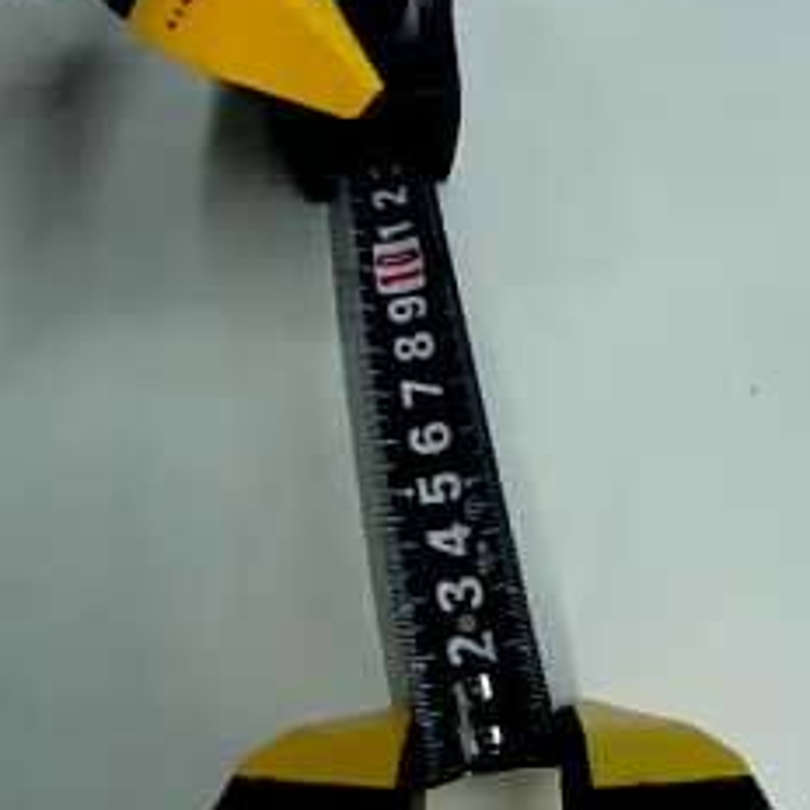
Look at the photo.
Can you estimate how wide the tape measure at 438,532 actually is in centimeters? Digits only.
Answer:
2.3
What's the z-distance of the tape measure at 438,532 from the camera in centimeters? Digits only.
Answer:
12.0
